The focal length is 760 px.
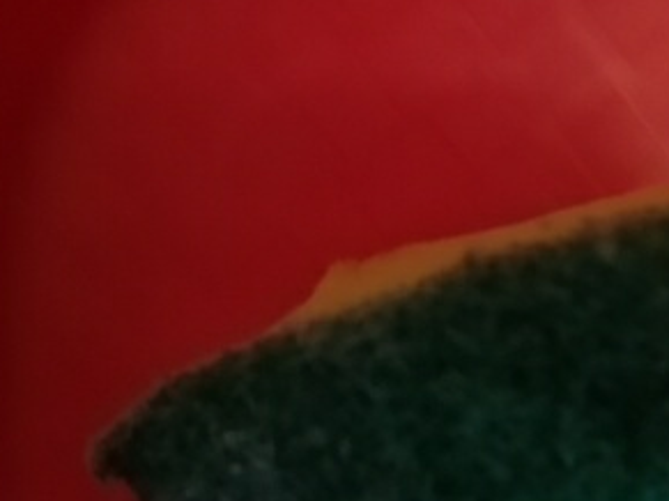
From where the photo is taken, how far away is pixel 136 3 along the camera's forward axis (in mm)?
74

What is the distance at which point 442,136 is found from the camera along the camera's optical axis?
72mm

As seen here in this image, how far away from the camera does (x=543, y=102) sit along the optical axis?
0.230 ft

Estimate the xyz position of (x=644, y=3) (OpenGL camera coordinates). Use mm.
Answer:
(28, 23, -68)

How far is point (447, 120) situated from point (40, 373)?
49mm

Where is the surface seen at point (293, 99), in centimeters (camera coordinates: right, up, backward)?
(-0.4, 1.4, -7.3)

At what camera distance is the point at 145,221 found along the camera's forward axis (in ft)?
0.251

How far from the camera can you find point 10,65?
0.073 m

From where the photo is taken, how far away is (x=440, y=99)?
7.1 cm

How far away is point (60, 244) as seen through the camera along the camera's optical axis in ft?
0.256

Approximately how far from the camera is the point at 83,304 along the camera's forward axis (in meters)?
0.078

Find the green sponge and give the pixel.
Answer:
(467, 497)
